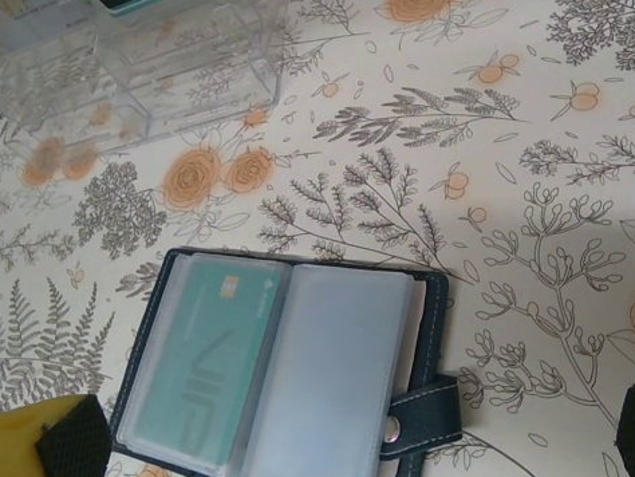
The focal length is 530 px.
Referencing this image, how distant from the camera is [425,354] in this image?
0.681 ft

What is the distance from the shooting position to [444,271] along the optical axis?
0.224 meters

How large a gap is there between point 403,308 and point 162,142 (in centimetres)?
20.8

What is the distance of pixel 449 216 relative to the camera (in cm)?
23.2

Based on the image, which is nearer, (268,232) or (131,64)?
(268,232)

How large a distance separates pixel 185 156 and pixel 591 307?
0.793 feet

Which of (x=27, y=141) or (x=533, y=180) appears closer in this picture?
(x=533, y=180)

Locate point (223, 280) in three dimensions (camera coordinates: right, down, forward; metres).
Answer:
(-0.046, 0.020, 0.261)

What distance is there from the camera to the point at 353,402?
20.6cm

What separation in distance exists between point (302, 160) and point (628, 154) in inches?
6.23

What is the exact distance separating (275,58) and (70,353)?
0.689 feet

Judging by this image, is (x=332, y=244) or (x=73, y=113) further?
(x=73, y=113)

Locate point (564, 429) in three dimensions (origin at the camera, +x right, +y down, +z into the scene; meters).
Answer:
(0.088, 0.068, 0.182)

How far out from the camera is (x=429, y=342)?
0.685ft

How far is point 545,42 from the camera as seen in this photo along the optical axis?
242 mm

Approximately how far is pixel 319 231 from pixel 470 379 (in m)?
0.102

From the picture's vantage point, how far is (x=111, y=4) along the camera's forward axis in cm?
32.6

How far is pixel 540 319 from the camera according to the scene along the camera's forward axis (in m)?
0.199

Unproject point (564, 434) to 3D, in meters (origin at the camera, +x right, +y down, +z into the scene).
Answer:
(0.088, 0.070, 0.181)

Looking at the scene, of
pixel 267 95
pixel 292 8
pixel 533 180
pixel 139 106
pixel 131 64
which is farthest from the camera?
pixel 131 64

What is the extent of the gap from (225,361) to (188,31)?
0.249 meters

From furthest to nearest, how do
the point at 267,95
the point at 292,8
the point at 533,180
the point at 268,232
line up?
the point at 292,8 → the point at 267,95 → the point at 268,232 → the point at 533,180

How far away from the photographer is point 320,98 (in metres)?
0.295
